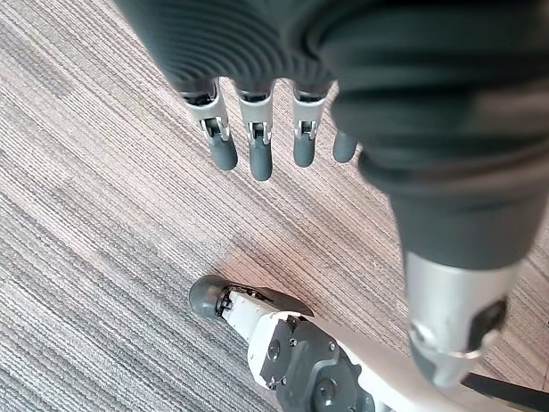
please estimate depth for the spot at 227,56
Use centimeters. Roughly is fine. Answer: 8 cm
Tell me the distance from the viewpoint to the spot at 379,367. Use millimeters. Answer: 146 mm
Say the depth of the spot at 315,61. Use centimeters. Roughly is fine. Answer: 7 cm
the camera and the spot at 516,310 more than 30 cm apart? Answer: yes
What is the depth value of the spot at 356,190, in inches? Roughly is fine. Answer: 20 in
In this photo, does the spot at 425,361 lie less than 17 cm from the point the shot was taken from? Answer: yes
